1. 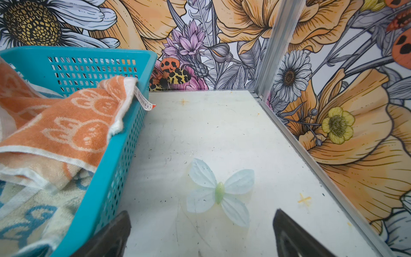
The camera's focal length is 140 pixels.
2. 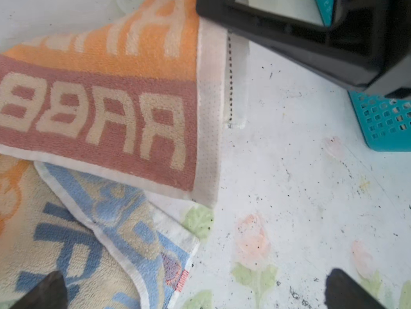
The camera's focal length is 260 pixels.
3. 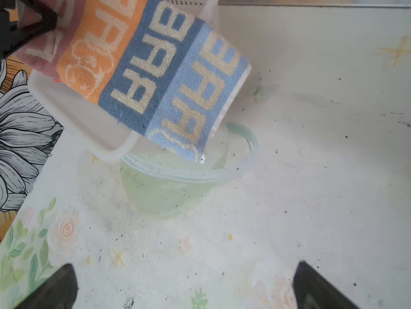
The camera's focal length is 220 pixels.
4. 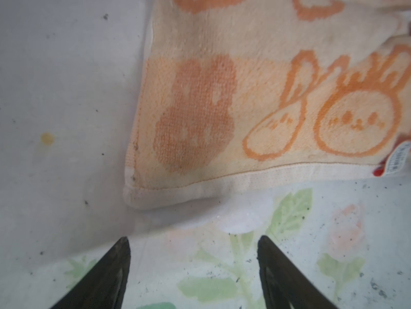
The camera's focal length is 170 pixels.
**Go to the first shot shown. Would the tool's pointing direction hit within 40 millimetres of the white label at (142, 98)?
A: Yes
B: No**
B

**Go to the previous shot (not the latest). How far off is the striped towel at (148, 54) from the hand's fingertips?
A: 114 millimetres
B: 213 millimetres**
B

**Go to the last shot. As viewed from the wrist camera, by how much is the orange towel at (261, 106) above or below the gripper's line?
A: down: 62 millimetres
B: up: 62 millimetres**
B

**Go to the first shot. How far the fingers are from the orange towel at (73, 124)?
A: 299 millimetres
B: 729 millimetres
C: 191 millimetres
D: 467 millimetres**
C

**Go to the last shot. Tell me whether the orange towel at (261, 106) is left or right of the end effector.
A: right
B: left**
A

